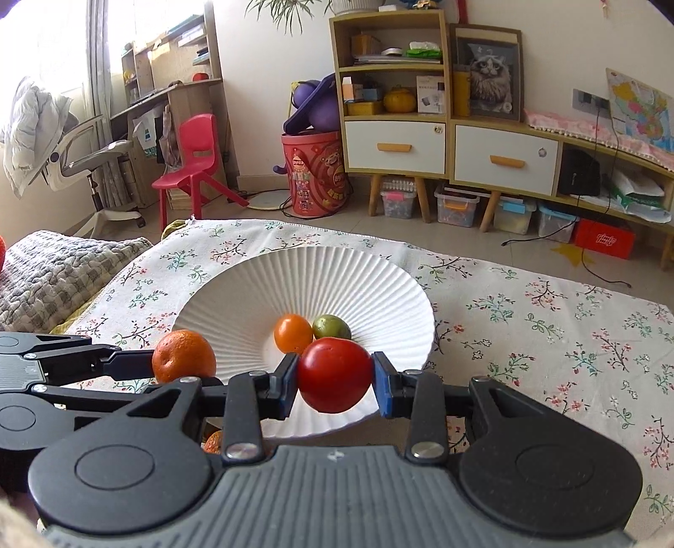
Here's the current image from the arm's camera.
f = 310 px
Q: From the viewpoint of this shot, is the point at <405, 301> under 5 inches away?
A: nope
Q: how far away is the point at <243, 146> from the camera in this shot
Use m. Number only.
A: 1.538
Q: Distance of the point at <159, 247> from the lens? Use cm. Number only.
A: 41.4
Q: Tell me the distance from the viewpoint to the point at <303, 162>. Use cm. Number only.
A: 115.4
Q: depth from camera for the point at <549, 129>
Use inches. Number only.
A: 29.7
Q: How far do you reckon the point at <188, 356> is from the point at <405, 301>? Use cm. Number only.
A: 17.0
